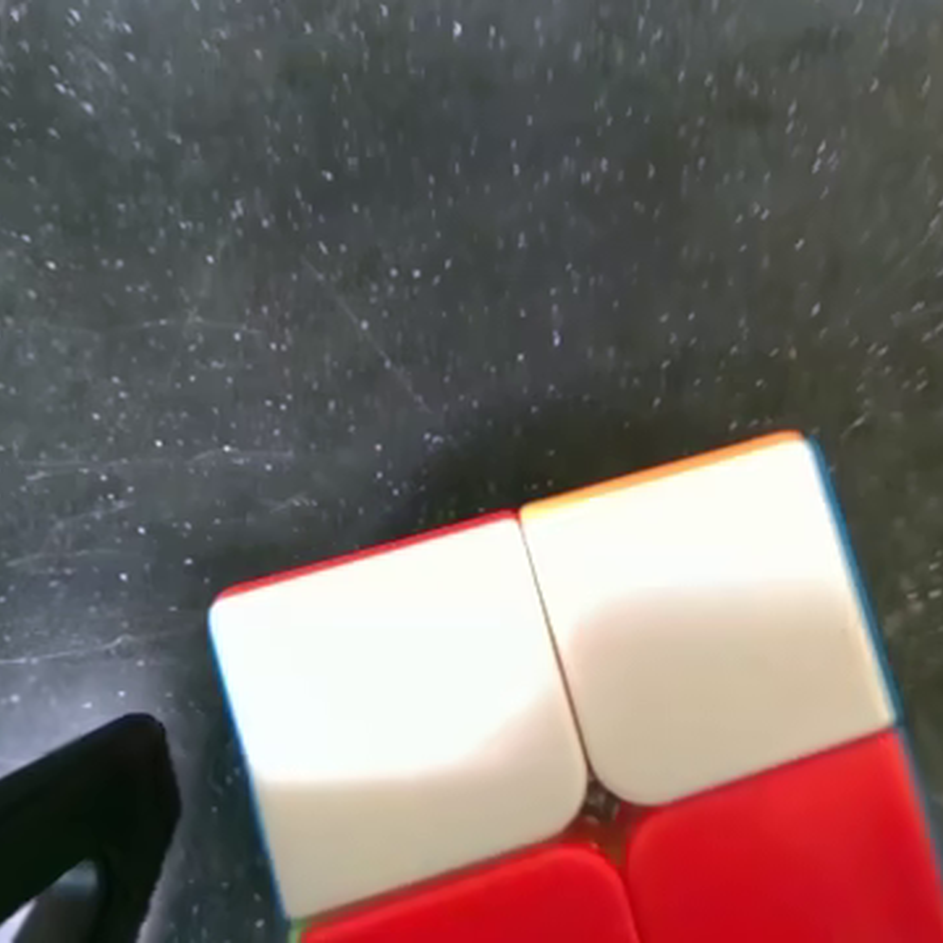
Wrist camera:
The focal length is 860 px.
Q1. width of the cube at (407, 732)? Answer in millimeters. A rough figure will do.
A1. 25 mm.

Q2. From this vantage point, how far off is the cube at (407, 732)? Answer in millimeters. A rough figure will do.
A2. 68 mm.

